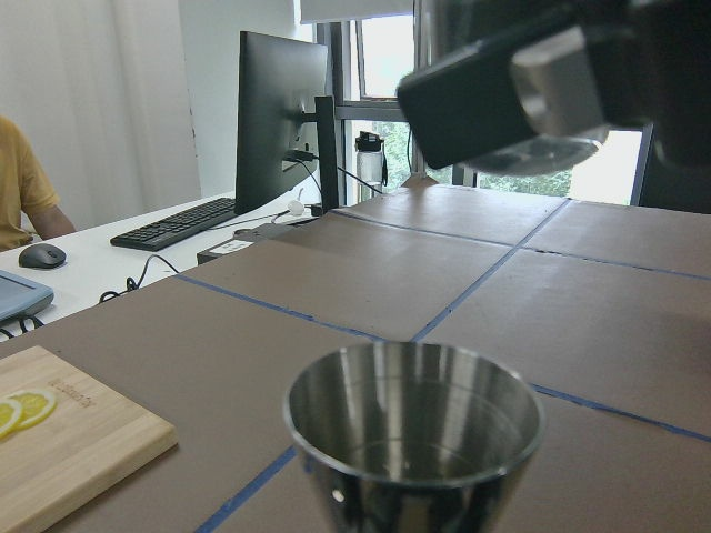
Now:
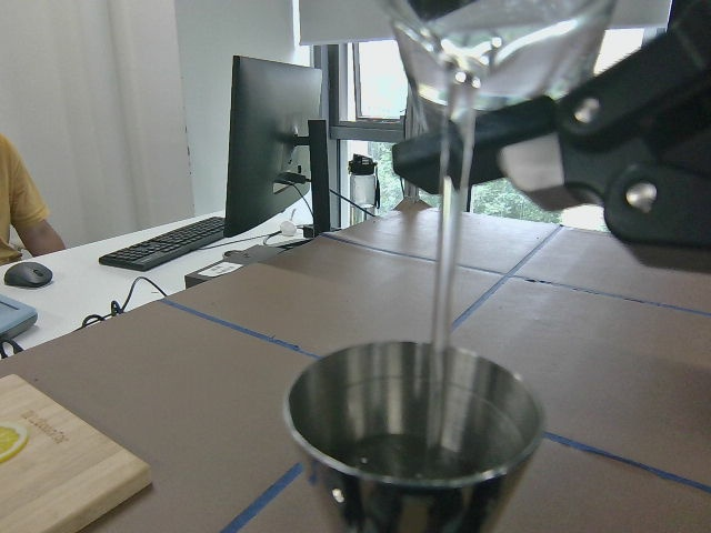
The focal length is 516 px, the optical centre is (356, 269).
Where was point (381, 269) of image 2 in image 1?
[391, 243]
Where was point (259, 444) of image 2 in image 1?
[279, 407]
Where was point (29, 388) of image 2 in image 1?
[54, 358]
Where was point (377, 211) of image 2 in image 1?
[384, 188]
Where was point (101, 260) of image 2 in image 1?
[113, 241]
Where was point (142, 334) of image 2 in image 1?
[159, 308]
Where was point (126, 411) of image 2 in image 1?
[148, 378]
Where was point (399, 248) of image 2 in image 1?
[408, 223]
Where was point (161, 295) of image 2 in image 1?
[175, 272]
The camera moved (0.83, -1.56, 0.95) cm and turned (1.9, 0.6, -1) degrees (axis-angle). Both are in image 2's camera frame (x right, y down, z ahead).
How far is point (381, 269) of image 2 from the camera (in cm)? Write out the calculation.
In image 1: (391, 243)
Lens distortion: small
Corrected for the turn = (391, 243) rotated by (-1.9, -0.6, 1) degrees = (386, 261)
Parallax in y = 261 - 269 = -8 px, too small to triangulate
Depth ≈ 90.7 cm
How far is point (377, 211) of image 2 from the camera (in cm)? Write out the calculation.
In image 1: (384, 188)
Lens distortion: small
Corrected for the turn = (384, 188) rotated by (-1.9, -0.6, 1) degrees = (380, 206)
Parallax in y = 206 - 211 = -5 px, too small to triangulate
Depth ≈ 136.9 cm
